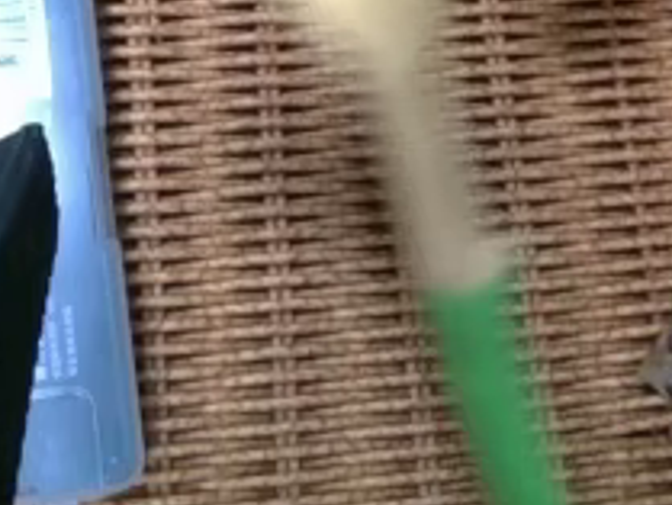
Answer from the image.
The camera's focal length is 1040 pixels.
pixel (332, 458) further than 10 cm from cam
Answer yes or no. yes
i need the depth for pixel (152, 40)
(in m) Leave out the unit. 0.241
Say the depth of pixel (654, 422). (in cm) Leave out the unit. 24.3
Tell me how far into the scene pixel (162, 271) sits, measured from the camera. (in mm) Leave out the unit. 230
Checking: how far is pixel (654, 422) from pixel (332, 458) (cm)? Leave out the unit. 7.5
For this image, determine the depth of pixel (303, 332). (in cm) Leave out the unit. 23.3
